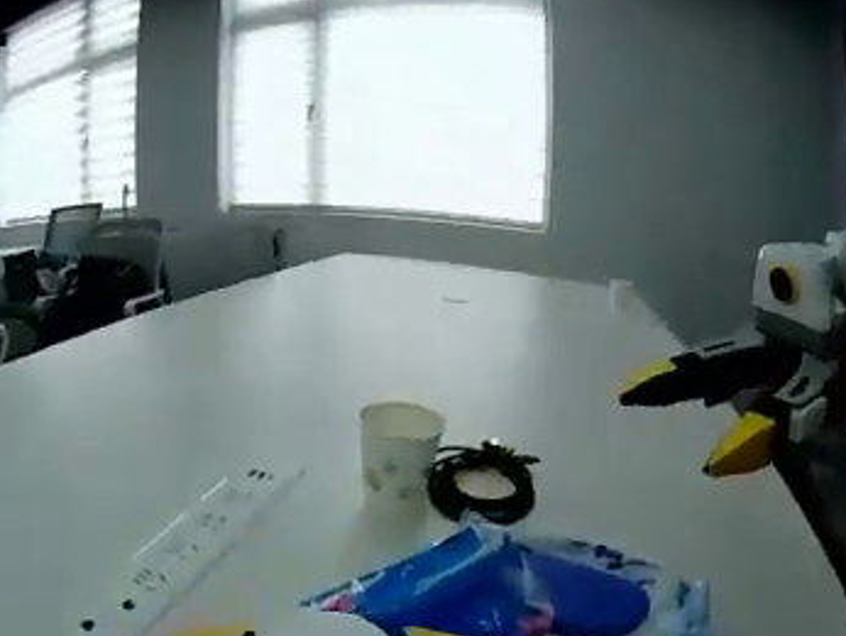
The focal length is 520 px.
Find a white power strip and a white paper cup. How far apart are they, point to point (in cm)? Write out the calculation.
White power strip: pixel (206, 529), depth ≈ 40.8 cm
White paper cup: pixel (402, 441), depth ≈ 41.8 cm
Offset in the image plane ≈ 17.9 cm
Depth offset = 41.8 - 40.8 = 1.0 cm
Distance = sqrt(offset in the image plane^2 + depth offset^2) = sqrt(17.9^2 + 1.0^2) = 17.9 cm
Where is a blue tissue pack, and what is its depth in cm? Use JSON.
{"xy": [580, 607], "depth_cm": 30.7}
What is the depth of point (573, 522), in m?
0.406
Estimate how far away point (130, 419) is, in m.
0.587
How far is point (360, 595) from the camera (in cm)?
31.4
